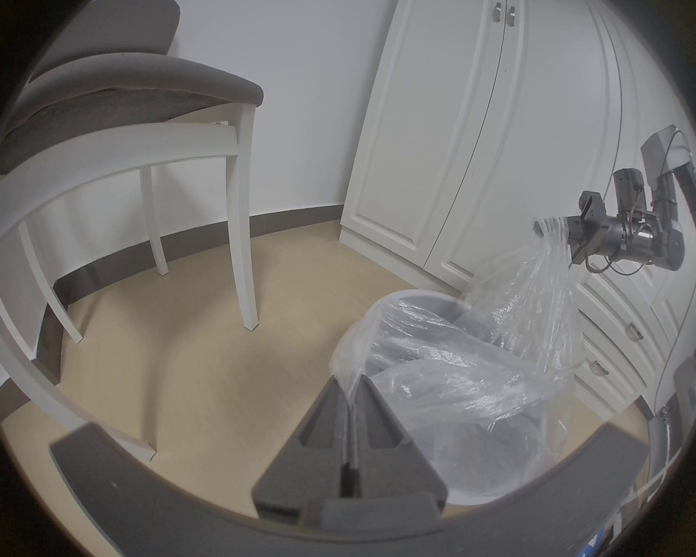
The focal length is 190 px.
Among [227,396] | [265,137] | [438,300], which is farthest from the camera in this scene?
[265,137]

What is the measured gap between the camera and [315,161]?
2.477 ft

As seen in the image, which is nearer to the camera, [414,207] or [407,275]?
[414,207]

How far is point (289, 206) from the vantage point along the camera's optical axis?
0.79 m

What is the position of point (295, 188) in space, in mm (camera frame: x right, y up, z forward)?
(-229, 403, 765)

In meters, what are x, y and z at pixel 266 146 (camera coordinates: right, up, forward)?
(-0.292, 0.477, 0.555)

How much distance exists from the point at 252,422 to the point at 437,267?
65.0 centimetres

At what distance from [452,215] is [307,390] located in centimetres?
60.1

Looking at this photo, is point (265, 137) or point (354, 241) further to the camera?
point (354, 241)

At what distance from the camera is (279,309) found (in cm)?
46.4

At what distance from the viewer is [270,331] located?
0.41 metres

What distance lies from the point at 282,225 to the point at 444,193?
0.67 metres

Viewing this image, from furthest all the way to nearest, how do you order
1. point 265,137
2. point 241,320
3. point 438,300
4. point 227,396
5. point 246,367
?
point 265,137 > point 241,320 > point 246,367 > point 227,396 > point 438,300

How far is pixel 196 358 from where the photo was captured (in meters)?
0.30

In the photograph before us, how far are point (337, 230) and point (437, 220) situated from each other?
552mm

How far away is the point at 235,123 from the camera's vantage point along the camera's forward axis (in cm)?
16.7

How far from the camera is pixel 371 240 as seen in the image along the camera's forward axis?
2.440 feet

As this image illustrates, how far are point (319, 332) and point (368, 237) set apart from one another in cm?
44.8

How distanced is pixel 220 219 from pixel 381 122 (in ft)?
2.17

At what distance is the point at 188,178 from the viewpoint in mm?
418

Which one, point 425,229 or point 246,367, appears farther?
point 425,229

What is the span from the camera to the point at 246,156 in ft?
0.68

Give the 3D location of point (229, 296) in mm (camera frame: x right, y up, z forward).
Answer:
(-318, -44, 452)
